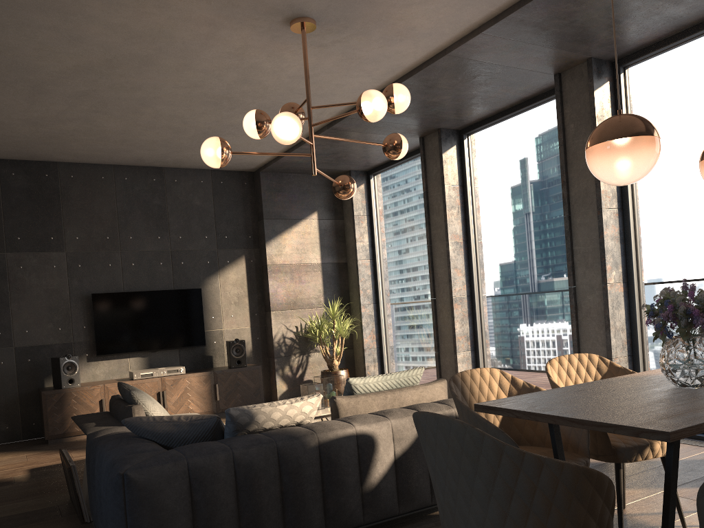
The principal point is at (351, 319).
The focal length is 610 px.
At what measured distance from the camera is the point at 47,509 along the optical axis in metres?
3.96

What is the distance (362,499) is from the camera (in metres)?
3.01

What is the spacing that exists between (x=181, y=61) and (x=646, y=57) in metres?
3.56

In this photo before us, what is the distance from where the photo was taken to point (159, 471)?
8.28ft

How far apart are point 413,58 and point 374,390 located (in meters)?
2.75

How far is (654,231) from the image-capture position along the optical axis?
4.78 m

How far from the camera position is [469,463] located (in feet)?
5.48

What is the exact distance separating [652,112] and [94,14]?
4046 mm

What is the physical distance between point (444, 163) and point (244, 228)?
2.82 meters

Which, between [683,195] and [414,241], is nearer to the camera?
[683,195]

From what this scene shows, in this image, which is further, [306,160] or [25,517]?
[306,160]

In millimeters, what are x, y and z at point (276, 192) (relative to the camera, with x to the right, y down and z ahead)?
(-984, -1657, 7933)

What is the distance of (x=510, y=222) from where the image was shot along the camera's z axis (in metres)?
6.10

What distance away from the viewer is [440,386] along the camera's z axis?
362 centimetres

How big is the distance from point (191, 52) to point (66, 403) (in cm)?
389

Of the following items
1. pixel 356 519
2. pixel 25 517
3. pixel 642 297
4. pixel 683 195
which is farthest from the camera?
pixel 642 297

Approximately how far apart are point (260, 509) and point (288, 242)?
5621 mm

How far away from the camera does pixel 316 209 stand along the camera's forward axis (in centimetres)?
823

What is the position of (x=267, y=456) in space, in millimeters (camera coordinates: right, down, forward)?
(-383, 623, 2759)

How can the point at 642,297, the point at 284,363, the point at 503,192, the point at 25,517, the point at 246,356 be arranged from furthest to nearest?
the point at 284,363, the point at 246,356, the point at 503,192, the point at 642,297, the point at 25,517

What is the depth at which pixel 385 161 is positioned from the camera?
7760 mm

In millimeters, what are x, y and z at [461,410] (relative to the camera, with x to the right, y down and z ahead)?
(465, 386, 2575)

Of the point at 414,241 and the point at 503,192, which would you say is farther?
the point at 414,241
